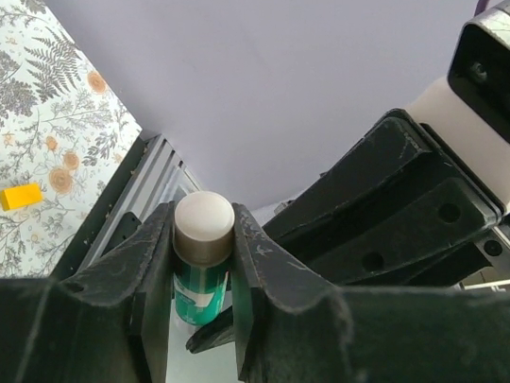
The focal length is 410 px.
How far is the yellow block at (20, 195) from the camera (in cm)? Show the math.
Real span ≈ 5.0 cm
Edge pixels: (0, 201), (40, 191)
Apparent span = √((40 - 0)² + (201 - 191)²) = 41 px
Depth = focal length · real span / apparent span = 410 · 5.0 / 41 = 50.0 cm
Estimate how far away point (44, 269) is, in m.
0.511
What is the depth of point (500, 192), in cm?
15.9
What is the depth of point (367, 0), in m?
0.607
